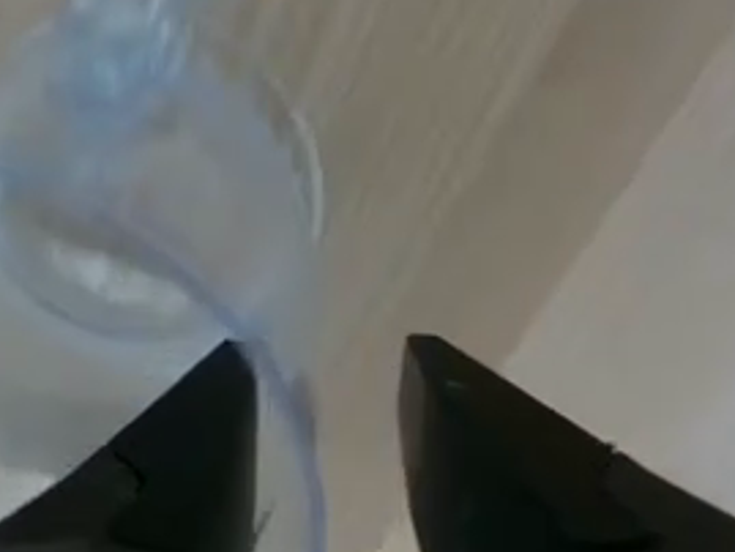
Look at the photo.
Depth of the point at <367, 356> minus depth of the point at <577, 534>? Answer: Approximately 148 mm.
How long would a straight line from the point at <375, 50> to the point at <326, 6> be? Answer: Close to 11 mm.
Who is nearer to the camera, the point at <326, 6> or the point at <323, 495>? Answer: The point at <326, 6> is closer to the camera.
What's the distance from my viewpoint to the point at <375, 50>? Answer: Estimated at 143 mm.
For this image, determine the depth of the point at <6, 291>. Answer: 157 mm, roughly.
